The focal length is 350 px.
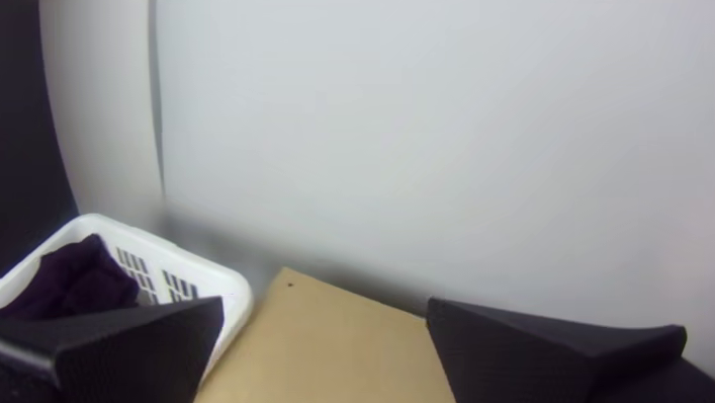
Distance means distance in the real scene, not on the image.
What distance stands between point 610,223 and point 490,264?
7.95 inches

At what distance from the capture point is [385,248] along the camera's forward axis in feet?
1.836

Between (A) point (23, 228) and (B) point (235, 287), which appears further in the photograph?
(A) point (23, 228)

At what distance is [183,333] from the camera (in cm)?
7.5

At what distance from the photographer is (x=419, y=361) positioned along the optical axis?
391 mm

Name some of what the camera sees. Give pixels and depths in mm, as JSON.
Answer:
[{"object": "table", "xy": [328, 373], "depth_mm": 360}]

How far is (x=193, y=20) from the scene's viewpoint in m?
0.477

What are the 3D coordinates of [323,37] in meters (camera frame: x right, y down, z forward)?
(-0.043, -0.223, 0.437)

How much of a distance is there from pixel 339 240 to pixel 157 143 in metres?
0.429

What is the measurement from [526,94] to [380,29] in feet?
0.656

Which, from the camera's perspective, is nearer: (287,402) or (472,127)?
(287,402)

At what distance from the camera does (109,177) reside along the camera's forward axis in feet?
2.478

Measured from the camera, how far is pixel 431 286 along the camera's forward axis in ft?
1.849

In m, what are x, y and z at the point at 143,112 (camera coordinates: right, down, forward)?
(-0.436, -0.190, 0.605)

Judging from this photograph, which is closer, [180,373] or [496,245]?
[180,373]

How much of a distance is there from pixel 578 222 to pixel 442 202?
0.210m

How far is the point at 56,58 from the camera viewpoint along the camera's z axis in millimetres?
632

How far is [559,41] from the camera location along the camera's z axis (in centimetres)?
33.9
